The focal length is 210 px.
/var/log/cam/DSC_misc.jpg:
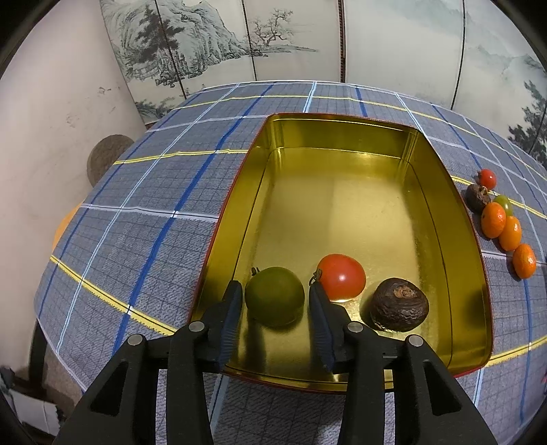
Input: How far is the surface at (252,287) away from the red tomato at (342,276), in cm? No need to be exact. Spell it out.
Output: five centimetres
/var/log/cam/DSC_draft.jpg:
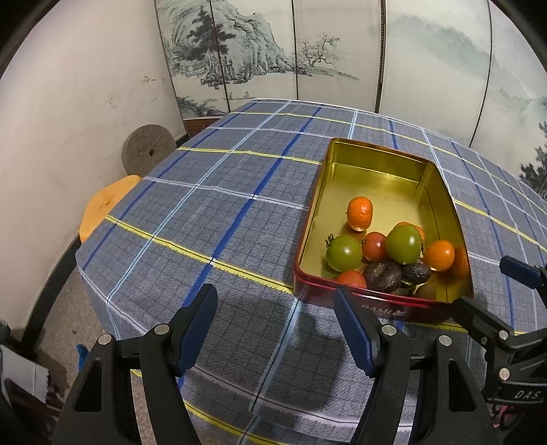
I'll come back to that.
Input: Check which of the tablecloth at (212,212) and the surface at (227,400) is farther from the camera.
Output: the tablecloth at (212,212)
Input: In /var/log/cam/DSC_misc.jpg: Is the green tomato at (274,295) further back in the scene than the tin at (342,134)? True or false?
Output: false
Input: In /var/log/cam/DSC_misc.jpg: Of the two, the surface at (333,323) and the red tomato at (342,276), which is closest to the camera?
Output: the surface at (333,323)
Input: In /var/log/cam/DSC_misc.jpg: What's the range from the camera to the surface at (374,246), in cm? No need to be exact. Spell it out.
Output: sixteen centimetres
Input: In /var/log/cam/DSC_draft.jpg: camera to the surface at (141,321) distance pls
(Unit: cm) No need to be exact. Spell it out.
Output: eighteen centimetres
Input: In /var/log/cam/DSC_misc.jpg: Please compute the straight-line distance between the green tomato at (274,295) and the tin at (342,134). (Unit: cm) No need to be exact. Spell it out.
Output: nineteen centimetres
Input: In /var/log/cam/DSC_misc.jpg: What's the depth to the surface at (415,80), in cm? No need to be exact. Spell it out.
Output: fifty-two centimetres
